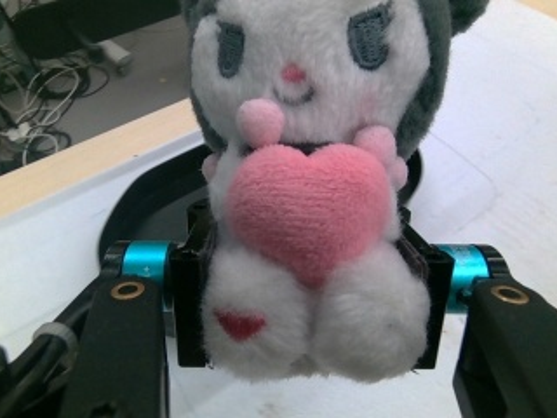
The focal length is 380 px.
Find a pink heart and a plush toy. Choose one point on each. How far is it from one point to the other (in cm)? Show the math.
Pink heart: pixel (307, 202), depth ≈ 5.2 cm
Plush toy: pixel (317, 72), depth ≈ 5.9 cm
Offset in the image plane ≈ 2.1 cm
Depth offset = 5.9 − 5.2 = 0.7 cm
Total distance = √(offset in the image plane² + depth offset²) = √(2.1² + 0.7²) = 2.2 cm
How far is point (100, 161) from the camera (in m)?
0.401
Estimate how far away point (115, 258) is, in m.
0.087
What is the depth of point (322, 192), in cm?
5.2
